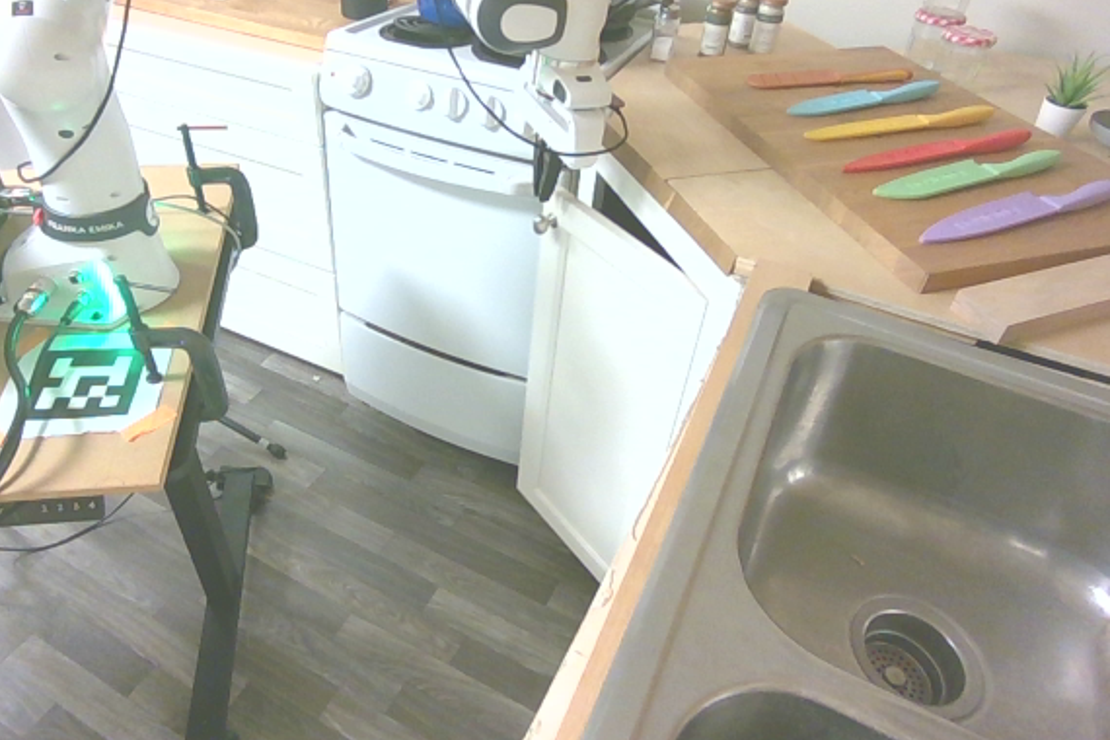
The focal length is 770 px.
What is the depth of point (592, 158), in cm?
100.8
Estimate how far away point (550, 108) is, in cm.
104.7
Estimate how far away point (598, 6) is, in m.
0.941
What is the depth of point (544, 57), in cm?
98.6
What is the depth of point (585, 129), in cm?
98.1
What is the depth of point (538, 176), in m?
1.122
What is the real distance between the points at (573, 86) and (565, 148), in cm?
8.4
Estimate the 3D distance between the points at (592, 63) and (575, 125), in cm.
8.9
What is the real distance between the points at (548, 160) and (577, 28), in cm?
19.5
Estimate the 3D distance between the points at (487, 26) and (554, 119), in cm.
17.1
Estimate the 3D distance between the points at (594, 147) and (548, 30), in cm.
16.0
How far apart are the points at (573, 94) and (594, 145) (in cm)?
7.3
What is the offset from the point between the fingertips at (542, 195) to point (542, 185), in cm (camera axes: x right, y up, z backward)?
-0.2, 1.0, 2.6
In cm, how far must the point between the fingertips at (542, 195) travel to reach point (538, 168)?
4.5
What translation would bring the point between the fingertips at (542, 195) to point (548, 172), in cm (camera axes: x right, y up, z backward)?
0.5, 2.7, 4.3
